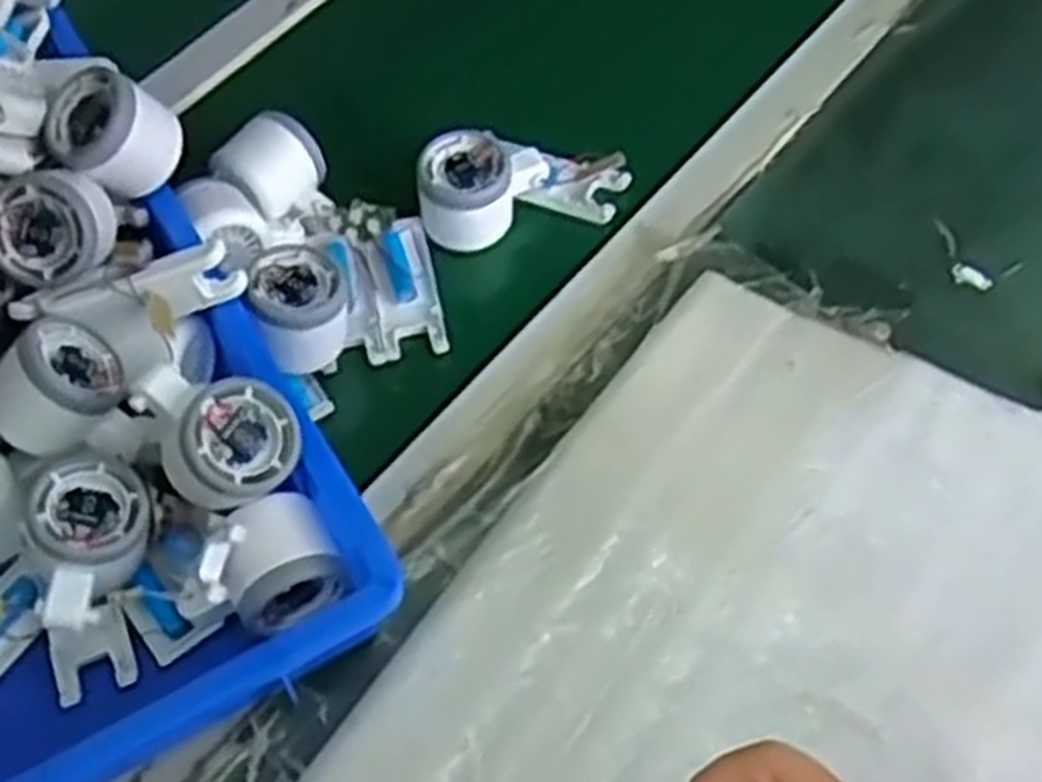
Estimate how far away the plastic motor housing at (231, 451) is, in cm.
57.1
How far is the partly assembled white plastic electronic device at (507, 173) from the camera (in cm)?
72.8
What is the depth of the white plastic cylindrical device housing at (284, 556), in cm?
57.9
